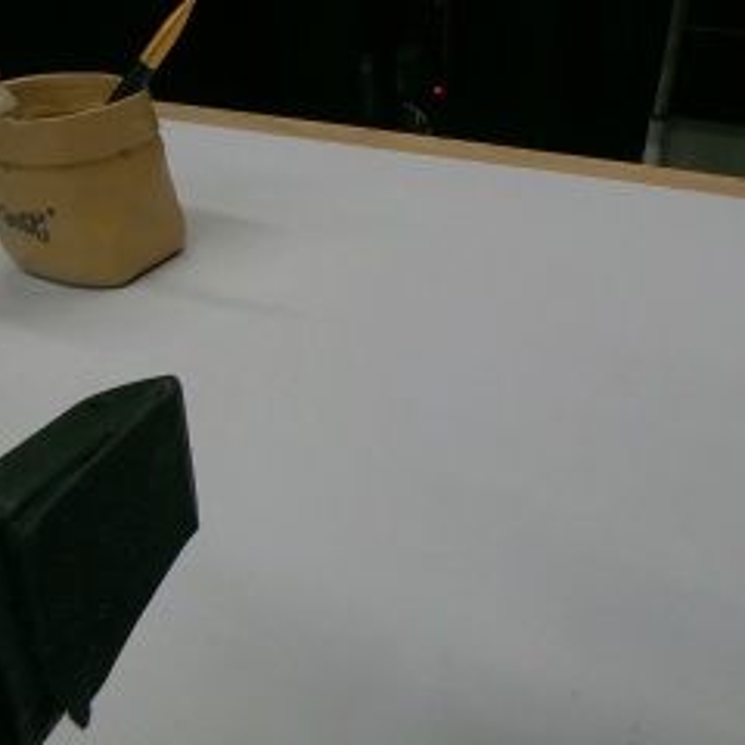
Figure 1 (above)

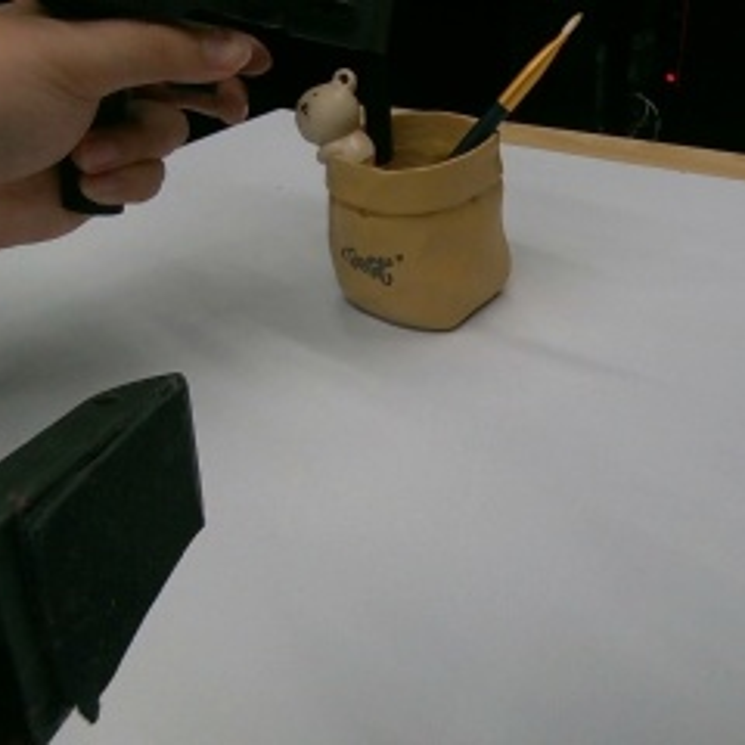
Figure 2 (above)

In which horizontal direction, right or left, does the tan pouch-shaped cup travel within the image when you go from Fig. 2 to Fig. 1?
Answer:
Left.
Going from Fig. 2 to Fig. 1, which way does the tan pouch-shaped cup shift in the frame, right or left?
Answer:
Left.
